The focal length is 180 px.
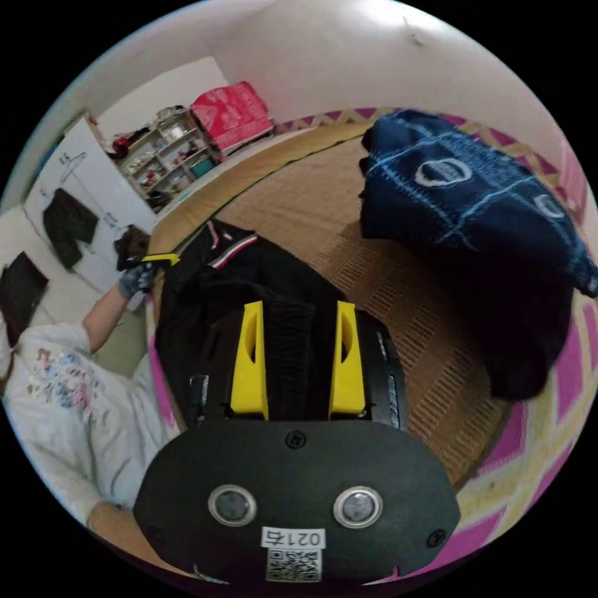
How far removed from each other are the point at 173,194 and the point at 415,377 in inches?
115.75

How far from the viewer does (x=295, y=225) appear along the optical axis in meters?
0.369

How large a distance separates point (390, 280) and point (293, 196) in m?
0.382

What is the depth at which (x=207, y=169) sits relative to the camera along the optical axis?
187.5 centimetres

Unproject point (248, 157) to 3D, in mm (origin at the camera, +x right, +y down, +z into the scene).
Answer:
(-442, -1228, 1147)

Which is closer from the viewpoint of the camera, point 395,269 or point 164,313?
point 395,269

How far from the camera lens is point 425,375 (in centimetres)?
15.9

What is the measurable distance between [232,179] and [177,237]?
1.611ft

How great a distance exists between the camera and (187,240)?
55.0cm

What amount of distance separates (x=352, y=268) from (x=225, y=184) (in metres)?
0.956

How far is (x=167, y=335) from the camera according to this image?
31.0 centimetres

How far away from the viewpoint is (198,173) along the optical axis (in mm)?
1835

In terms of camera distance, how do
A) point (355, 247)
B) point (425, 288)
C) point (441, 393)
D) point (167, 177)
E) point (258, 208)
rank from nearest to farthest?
point (441, 393) < point (425, 288) < point (355, 247) < point (258, 208) < point (167, 177)

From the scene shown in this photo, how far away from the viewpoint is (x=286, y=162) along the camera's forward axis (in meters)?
0.670

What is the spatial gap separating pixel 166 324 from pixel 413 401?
46.5cm

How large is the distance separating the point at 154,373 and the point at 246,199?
1.992 feet

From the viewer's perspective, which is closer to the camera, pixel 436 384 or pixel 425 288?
pixel 436 384

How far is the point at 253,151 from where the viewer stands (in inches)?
52.25

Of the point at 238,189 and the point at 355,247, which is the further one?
the point at 238,189

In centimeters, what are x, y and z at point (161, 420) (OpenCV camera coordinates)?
(-28.0, 23.2, 23.8)

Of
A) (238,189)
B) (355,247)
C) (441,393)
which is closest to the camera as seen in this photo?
(441,393)

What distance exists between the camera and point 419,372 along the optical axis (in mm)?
164

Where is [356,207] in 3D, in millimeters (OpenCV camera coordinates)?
(120, -211, 340)
